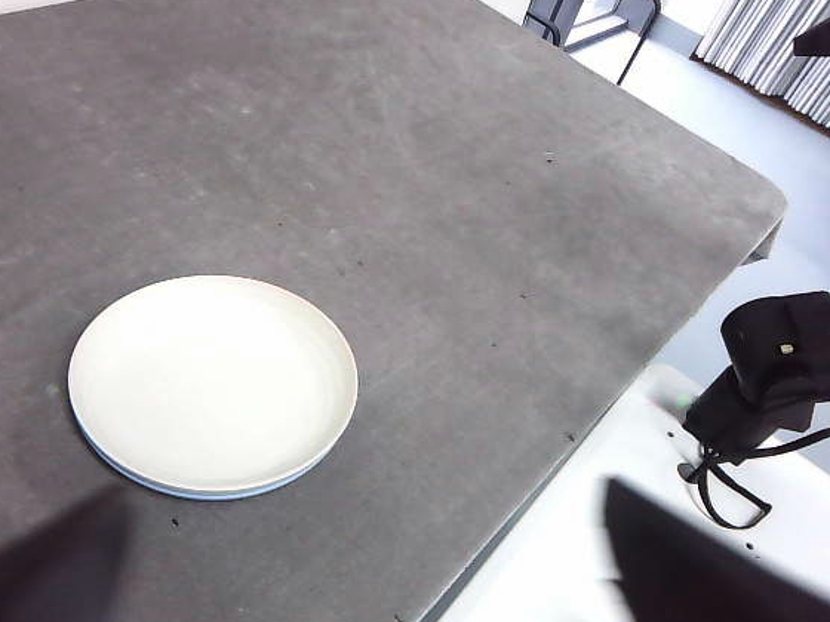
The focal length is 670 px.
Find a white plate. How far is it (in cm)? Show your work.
Pixel: (214, 382)
Edges: (68, 387), (356, 387)
Span in pixels = 356 - 68 = 288 px
Actual span ≈ 20.9 cm
Distance = focal length × actual span / span in pixels = 670 × 20.9 / 288 = 48.6 cm
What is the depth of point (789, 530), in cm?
54.5
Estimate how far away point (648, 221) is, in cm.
79.9
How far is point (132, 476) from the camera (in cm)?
45.0
